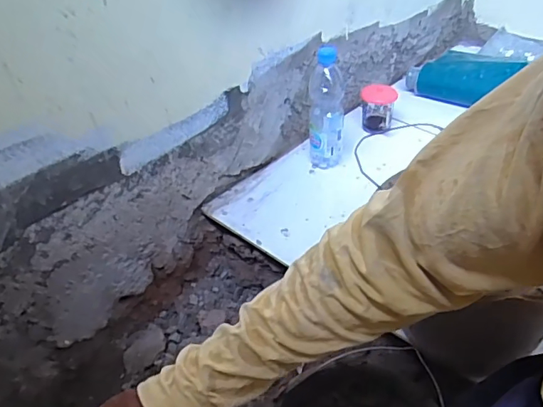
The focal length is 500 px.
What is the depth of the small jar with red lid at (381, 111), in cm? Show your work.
Edge pixels: (379, 84), (379, 133)
Real span ≈ 10.7 cm
Span in pixels = 133 - 84 = 49 px
Distance from the camera = focal length × real span / span in pixels = 500 × 10.7 / 49 = 109.2 cm
